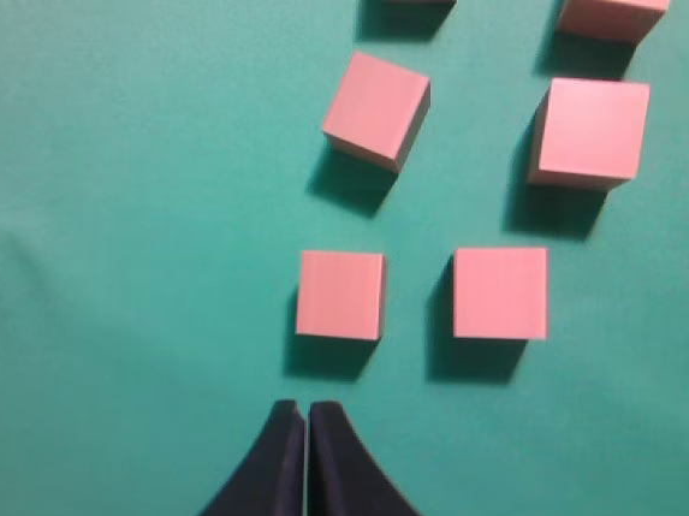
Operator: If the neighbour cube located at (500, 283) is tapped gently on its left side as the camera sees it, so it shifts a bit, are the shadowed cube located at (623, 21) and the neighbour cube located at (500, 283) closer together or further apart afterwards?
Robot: Closer together
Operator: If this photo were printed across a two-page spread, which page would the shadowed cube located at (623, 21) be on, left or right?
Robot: Right
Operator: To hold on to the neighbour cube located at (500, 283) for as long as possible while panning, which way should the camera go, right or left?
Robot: Right
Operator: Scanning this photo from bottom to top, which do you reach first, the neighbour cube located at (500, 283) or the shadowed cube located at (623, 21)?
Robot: The neighbour cube
